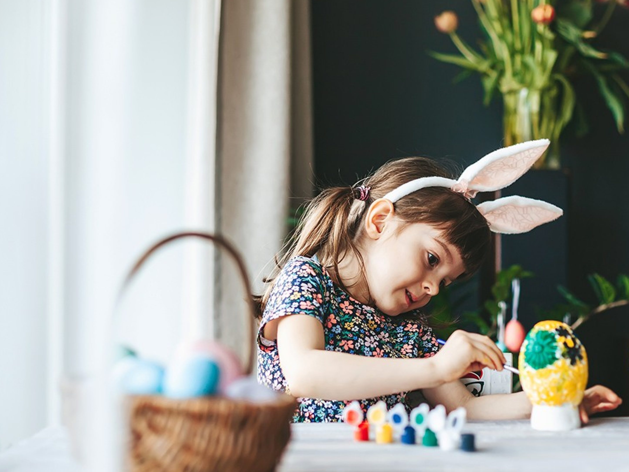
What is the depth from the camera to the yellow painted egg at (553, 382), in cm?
90.9
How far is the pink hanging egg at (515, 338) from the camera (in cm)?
184.4
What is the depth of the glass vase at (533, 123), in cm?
224.0
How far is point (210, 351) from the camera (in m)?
0.589
